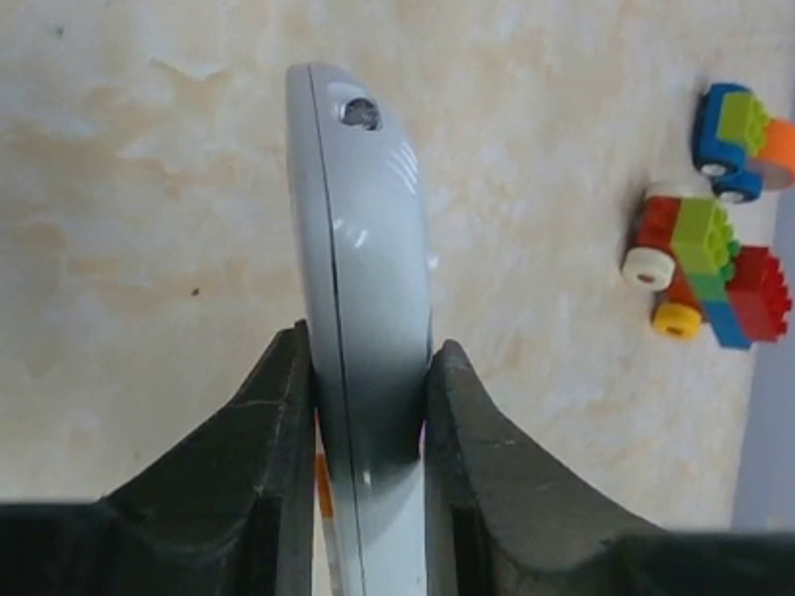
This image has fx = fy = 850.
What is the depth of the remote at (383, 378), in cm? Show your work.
Real size ≈ 1.6 cm
Endpoints: (317, 385), (425, 374)
Apparent size = sqrt((425 - 317)^2 + (385 - 374)^2) = 109 px
Distance = focal length * real size / apparent size = 850 * 1.6 / 109 = 12.5 cm
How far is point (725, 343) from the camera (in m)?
0.543
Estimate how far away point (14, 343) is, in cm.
20.1
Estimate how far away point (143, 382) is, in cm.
23.1
